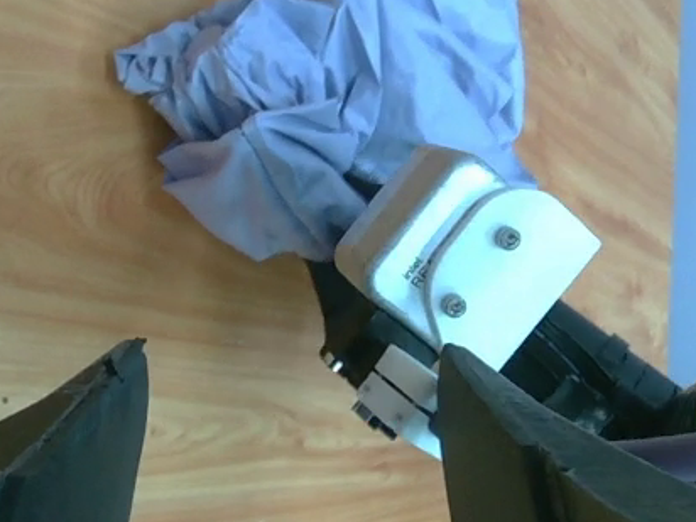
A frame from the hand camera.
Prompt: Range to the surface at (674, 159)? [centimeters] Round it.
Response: 80

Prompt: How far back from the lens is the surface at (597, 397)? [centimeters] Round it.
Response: 23

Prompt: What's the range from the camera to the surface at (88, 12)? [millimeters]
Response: 251

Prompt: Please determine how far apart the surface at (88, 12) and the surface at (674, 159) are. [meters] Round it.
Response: 0.70

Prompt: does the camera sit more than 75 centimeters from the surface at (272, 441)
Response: no

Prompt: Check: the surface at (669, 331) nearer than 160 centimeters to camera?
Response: yes

